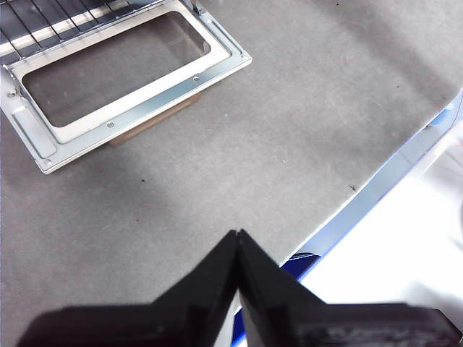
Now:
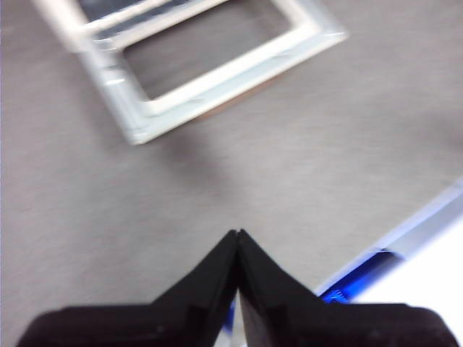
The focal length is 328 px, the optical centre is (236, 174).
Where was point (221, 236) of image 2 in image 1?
[144, 260]
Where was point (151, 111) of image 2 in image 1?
[59, 138]
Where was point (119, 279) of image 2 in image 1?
hidden
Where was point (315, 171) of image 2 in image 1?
[233, 187]
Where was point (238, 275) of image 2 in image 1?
on the gripper
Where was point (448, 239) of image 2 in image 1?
[354, 237]
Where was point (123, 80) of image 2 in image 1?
[25, 108]
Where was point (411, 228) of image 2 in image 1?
[322, 231]
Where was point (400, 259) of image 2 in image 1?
[315, 260]
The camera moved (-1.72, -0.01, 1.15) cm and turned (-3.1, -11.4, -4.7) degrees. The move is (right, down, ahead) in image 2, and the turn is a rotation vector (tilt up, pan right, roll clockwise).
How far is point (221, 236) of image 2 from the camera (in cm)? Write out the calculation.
Match in image 1: (144, 260)
Lens distortion: small
Corrected for the turn = (144, 260) rotated by (3.1, 11.4, 4.7) degrees = (207, 234)
Disparity in x = 207 - 221 = -14 px
Pixels from centre = 207 - 236 = -29 px
Depth = (focal length * move right - pixels from centre * move ahead) / disparity = (328 * (-1.72) - (-29) * 1.15) / (-14) = (-564.16 - (-33.35)) / (-14) = -530.81 / (-14) = 37.9 cm
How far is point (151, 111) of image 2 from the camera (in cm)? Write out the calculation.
Match in image 1: (59, 138)
Lens distortion: small
Corrected for the turn = (59, 138) rotated by (3.1, 11.4, 4.7) degrees = (139, 113)
Disparity in x = 139 - 151 = -12 px
Pixels from centre = 139 - 236 = -97 px
Depth = (focal length * move right - pixels from centre * move ahead) / disparity = (328 * (-1.72) - (-97) * 1.15) / (-12) = (-564.16 - (-111.55)) / (-12) = -452.61 / (-12) = 37.7 cm
